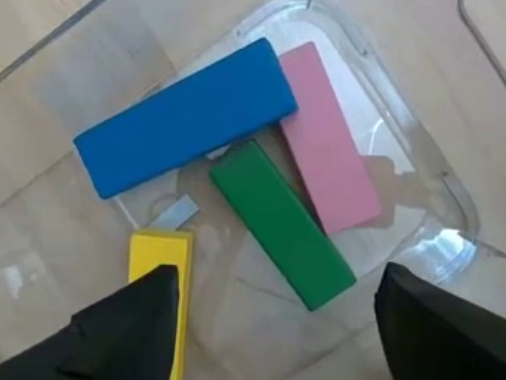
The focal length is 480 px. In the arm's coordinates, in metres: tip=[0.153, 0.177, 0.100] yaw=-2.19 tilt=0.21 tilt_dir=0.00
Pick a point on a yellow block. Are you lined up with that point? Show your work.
Yellow block: pixel (162, 247)
Going straight down, the gripper lands at: (290, 204)
Gap right in the image ~ -0.053 m
Gap up in the image ~ -0.020 m
Image right, in the arm's axes = (cos(yaw), sin(yaw)) = (cos(-2.19), sin(-2.19)) = (-0.580, -0.814)
Image up, in the arm's axes = (-sin(yaw), cos(yaw)) = (0.814, -0.580)
Move = gap right * image right + gap up * image up = -0.053 * (-0.580, -0.814) + (-0.020) * (0.814, -0.580) = (0.014, 0.055) m
New position = tip + move = (0.153, 0.177) + (0.014, 0.055) = (0.167, 0.232) m
Length of the move = sqrt(0.014**2 + 0.055**2) = 0.057 m
Lined up (within 0.02 m)? 0.057 >= 0.02, so no
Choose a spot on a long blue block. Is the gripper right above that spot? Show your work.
Long blue block: pixel (230, 99)
Going straight down, the gripper lands at: (290, 204)
Gap right in the image ~ -0.025 m
Gap up in the image ~ 0.041 m
Image right, in the arm's axes = (cos(yaw), sin(yaw)) = (cos(-2.19), sin(-2.19)) = (-0.580, -0.814)
Image up, in the arm's axes = (-sin(yaw), cos(yaw)) = (0.814, -0.580)
Move = gap right * image right + gap up * image up = -0.025 * (-0.580, -0.814) + 0.041 * (0.814, -0.580) = (0.048, -0.003) m
New position = tip + move = (0.153, 0.177) + (0.048, -0.003) = (0.201, 0.174) m
Length of the move = sqrt(0.048**2 + (-0.003)**2) = 0.048 m
Lined up (within 0.02 m)? 0.048 >= 0.02, so no
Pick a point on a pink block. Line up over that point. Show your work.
Pink block: pixel (339, 184)
Going straight down, the gripper lands at: (290, 204)
Gap right in the image ~ 0.020 m
Gap up in the image ~ 0.008 m
Image right, in the arm's axes = (cos(yaw), sin(yaw)) = (cos(-2.19), sin(-2.19)) = (-0.580, -0.814)
Image up, in the arm's axes = (-sin(yaw), cos(yaw)) = (0.814, -0.580)
Move = gap right * image right + gap up * image up = 0.020 * (-0.580, -0.814) + 0.008 * (0.814, -0.580) = (-0.005, -0.021) m
New position = tip + move = (0.153, 0.177) + (-0.005, -0.021) = (0.148, 0.156) m
Length of the move = sqrt((-0.005)**2 + (-0.021)**2) = 0.022 m
Lined up before the move (within 0.02 m)? 0.022 >= 0.02, so no
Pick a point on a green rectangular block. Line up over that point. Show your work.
Green rectangular block: pixel (250, 181)
Going straight down, the gripper lands at: (290, 204)
Gap right in the image ~ -0.016 m
Gap up in the image ~ 0.009 m
Image right, in the arm's axes = (cos(yaw), sin(yaw)) = (cos(-2.19), sin(-2.19)) = (-0.580, -0.814)
Image up, in the arm's axes = (-sin(yaw), cos(yaw)) = (0.814, -0.580)
Move = gap right * image right + gap up * image up = -0.016 * (-0.580, -0.814) + 0.009 * (0.814, -0.580) = (0.017, 0.008) m
New position = tip + move = (0.153, 0.177) + (0.017, 0.008) = (0.170, 0.185) m
Length of the move = sqrt(0.017**2 + 0.008**2) = 0.019 m
Lined up before the move (within 0.02 m)? 0.019 < 0.02, so yes
